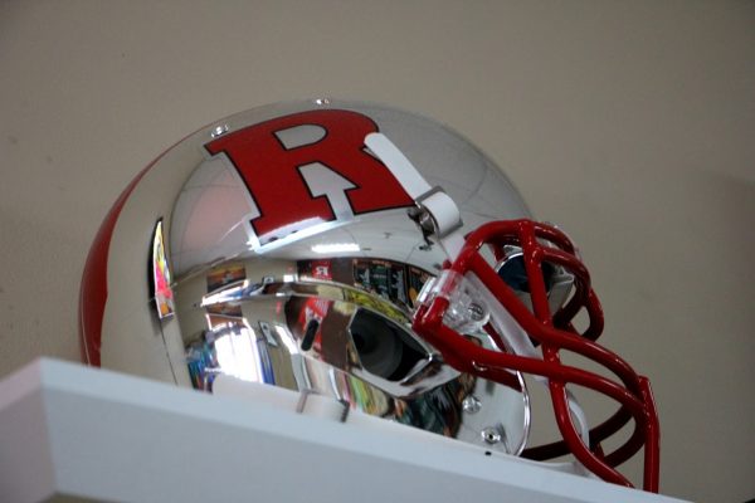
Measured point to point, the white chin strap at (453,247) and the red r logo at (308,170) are 0.104 meters apart.
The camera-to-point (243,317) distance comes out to 0.815 meters.
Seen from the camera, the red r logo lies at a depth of 0.846 meters.
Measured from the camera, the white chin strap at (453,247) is 0.847 meters away.
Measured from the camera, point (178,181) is 0.861 meters away.
